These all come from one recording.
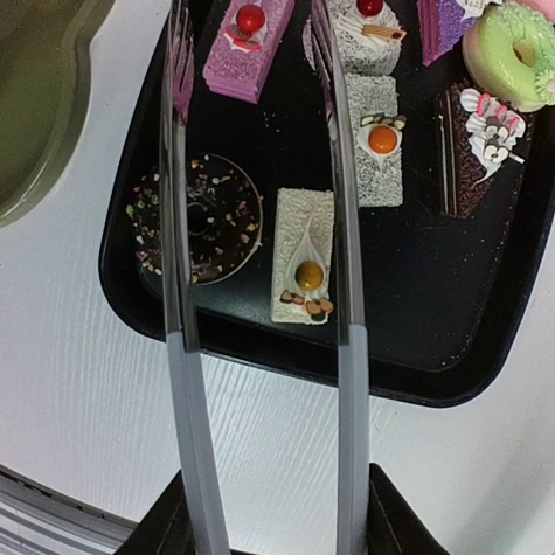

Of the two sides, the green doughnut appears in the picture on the right.
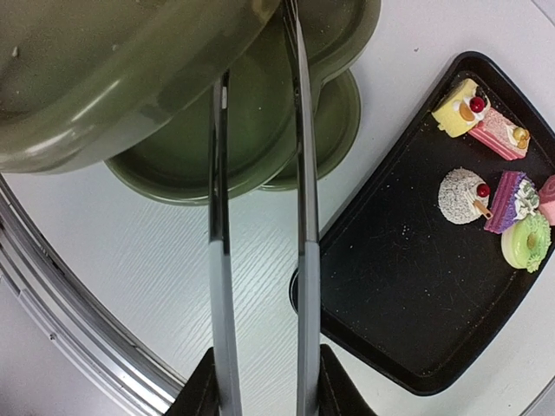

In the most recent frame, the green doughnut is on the right.
